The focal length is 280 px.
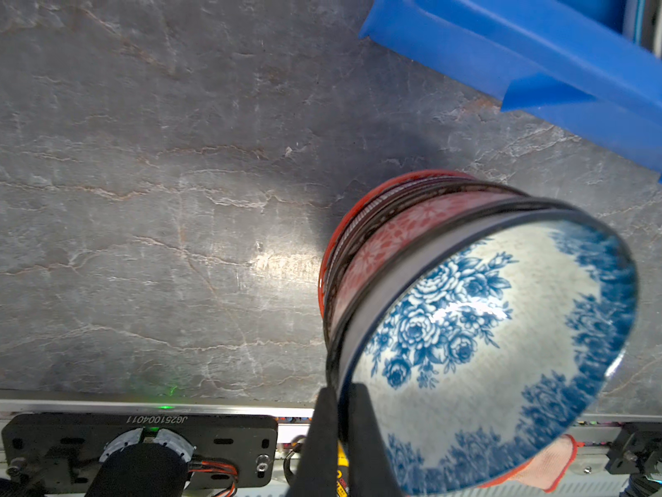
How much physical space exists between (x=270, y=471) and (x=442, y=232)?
0.917 ft

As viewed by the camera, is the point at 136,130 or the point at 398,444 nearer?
the point at 398,444

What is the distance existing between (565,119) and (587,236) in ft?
0.40

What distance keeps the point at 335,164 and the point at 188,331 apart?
15.8 centimetres

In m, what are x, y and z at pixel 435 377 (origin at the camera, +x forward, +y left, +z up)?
(0.144, -0.054, -0.062)

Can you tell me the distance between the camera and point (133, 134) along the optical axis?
166 mm

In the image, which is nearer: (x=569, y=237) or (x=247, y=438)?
(x=569, y=237)

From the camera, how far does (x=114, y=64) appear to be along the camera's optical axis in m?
0.15

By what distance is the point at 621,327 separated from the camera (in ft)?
0.35

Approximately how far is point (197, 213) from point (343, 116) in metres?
0.11

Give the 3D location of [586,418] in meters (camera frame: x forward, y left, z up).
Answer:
(0.314, -0.291, -0.181)

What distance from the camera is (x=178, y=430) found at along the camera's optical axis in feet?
0.70

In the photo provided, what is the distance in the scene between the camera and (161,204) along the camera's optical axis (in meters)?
0.18

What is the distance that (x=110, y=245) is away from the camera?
0.18m

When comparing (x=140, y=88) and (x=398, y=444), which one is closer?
(x=398, y=444)

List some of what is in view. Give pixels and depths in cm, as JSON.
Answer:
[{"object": "blue floral bowl", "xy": [492, 344], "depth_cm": 14.2}]

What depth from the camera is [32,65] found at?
0.15 meters

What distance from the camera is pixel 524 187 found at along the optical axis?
208 mm
